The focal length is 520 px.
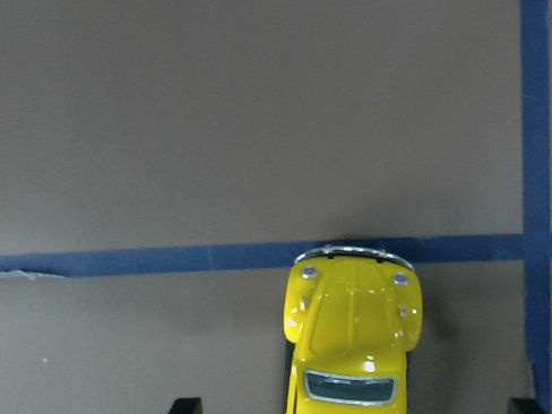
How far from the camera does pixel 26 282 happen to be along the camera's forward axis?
0.206 metres

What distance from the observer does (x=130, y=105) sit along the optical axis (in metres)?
0.196

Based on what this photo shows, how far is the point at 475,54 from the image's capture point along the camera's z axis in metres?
0.182

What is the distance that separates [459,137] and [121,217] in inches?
5.03

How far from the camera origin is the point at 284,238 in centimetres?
19.4

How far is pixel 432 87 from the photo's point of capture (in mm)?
184

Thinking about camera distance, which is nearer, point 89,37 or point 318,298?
point 318,298

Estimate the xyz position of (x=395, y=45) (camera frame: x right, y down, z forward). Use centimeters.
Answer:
(4.2, -5.7, 18.4)

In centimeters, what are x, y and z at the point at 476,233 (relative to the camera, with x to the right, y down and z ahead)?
(7.3, 1.0, 18.7)

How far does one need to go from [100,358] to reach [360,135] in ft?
0.429

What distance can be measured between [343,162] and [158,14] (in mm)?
84

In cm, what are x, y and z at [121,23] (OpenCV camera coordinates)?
(-5.5, -6.6, 19.4)

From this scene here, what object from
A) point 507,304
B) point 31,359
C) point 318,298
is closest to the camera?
point 318,298

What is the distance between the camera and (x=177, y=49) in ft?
0.631

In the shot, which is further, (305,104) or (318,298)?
(305,104)

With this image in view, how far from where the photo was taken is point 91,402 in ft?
0.683

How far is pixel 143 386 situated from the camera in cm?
20.5

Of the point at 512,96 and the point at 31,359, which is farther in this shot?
the point at 31,359

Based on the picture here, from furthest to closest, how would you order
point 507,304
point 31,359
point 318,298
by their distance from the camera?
1. point 31,359
2. point 507,304
3. point 318,298

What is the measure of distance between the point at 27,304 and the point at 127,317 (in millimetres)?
39

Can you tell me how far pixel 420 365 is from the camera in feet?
0.633

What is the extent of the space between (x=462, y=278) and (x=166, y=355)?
0.116 metres

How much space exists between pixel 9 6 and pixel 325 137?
0.123 meters
